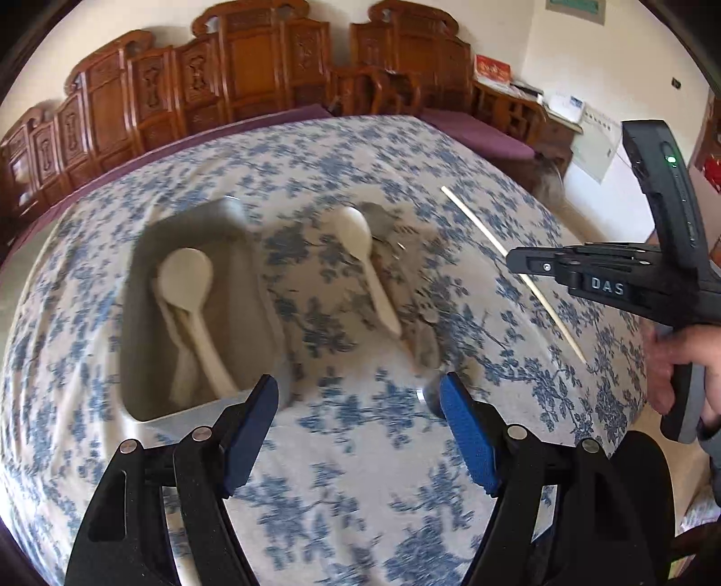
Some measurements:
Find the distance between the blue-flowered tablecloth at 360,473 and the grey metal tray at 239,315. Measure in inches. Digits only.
6.4
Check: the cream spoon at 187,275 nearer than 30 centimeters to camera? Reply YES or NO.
YES
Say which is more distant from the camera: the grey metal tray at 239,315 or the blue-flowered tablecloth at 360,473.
grey metal tray
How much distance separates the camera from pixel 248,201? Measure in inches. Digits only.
13.1
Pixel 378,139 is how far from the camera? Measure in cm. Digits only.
49.1
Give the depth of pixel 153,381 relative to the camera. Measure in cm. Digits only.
17.5
